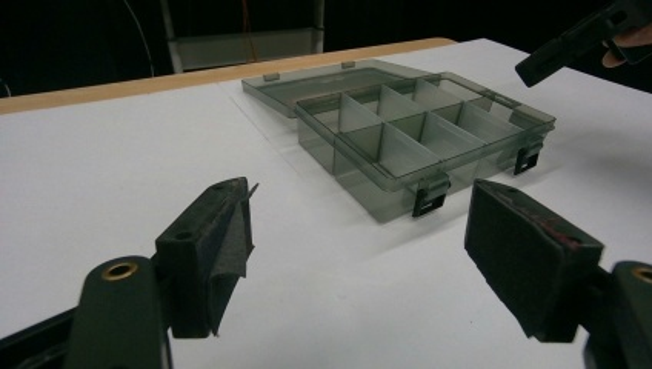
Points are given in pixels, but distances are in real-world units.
Q1. distance between pixel (379,305) and pixel (465,188)? No need to be exact.
A1. I get 8 inches.

Q2. Tell me if pixel (79,203) is farther away than pixel (196,249).
A2. yes

Q3. camera to pixel (465,188) distance pls
No need to be exact.
A3. Estimated at 15 inches.

Q4. How far does pixel (337,109) lie from the point of view of this shot? No need to be exact.
A4. It's 18 inches away.

Q5. Which one's further back, pixel (379,305) or pixel (332,222)?
A5. Pixel (332,222) is more distant.

Q6. Let me check the distance from pixel (79,203) to pixel (196,249). No need to be exact.
A6. I'd say 13 inches.

